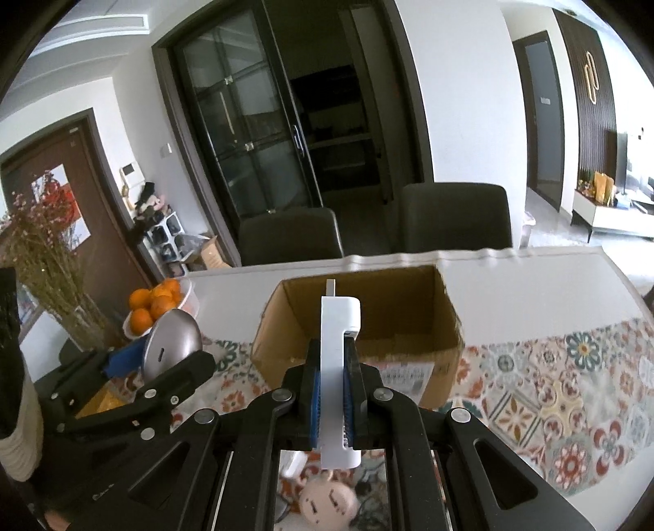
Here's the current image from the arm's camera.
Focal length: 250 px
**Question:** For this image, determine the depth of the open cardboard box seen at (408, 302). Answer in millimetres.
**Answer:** 372 millimetres

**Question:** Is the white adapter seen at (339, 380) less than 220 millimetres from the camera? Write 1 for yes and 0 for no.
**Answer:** 1

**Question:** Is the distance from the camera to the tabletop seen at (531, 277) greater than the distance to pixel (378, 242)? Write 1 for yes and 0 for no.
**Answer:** 0

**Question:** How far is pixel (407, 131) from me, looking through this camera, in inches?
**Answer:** 50.1 inches

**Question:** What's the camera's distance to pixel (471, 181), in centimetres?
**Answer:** 118.1 centimetres

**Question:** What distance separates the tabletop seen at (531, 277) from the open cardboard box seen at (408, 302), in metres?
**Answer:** 0.351 metres

